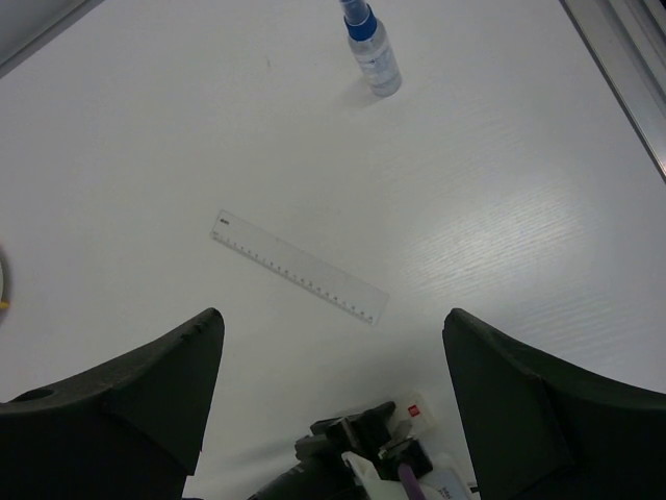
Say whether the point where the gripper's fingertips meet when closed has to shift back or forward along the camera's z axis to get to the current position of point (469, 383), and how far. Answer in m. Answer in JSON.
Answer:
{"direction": "back", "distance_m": 0.030}

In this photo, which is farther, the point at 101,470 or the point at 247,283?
the point at 247,283

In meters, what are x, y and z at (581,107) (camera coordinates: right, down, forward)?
(0.208, -0.124, 0.347)

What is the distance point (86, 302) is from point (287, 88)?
1.162 feet

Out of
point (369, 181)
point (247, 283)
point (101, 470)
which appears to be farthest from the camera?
point (247, 283)

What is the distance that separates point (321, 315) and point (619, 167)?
0.290m

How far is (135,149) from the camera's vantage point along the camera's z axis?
49.6cm

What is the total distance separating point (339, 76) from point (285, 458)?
0.389 meters

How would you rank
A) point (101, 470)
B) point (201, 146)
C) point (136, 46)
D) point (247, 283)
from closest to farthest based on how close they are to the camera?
1. point (101, 470)
2. point (247, 283)
3. point (201, 146)
4. point (136, 46)

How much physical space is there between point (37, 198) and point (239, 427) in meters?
0.411

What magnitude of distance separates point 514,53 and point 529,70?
2.1 cm

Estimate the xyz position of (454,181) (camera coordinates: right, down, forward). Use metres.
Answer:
(0.106, -0.065, 0.375)

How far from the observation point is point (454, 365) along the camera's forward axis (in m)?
0.135

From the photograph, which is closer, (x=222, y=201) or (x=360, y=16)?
(x=360, y=16)

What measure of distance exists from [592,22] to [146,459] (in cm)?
44.7

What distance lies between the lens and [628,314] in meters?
0.323

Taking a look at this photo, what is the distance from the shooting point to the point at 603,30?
350 mm

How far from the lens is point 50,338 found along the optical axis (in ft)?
1.685

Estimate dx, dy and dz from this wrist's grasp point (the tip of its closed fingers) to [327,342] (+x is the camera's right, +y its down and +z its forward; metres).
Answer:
(-0.009, 0.064, 0.250)

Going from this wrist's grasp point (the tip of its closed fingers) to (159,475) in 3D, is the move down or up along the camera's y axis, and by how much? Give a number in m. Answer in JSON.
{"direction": "down", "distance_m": 0.029}

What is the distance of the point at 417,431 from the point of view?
36.0cm

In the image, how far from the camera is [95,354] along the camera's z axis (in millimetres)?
489

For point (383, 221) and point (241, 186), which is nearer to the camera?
point (383, 221)

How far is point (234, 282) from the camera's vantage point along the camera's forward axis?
43.7 centimetres

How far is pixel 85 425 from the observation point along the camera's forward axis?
0.220 feet

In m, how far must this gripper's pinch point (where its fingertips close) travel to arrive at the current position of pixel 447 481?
0.119

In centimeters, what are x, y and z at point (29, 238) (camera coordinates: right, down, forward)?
(-41.1, -2.0, 54.0)
